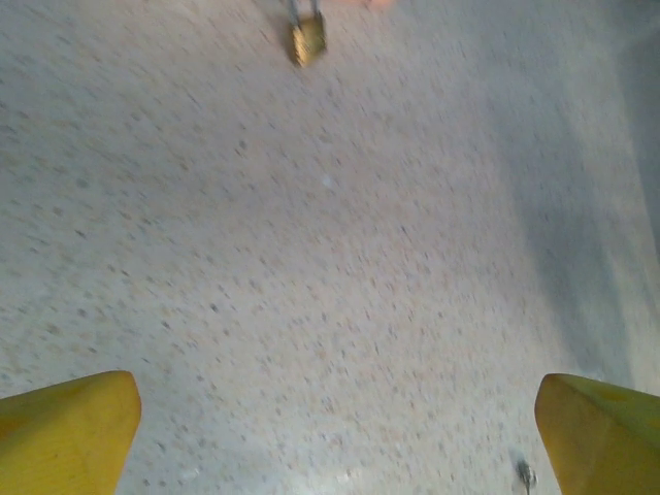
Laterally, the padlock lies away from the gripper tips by 0.021 m left.
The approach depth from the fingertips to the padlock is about 0.242 m.
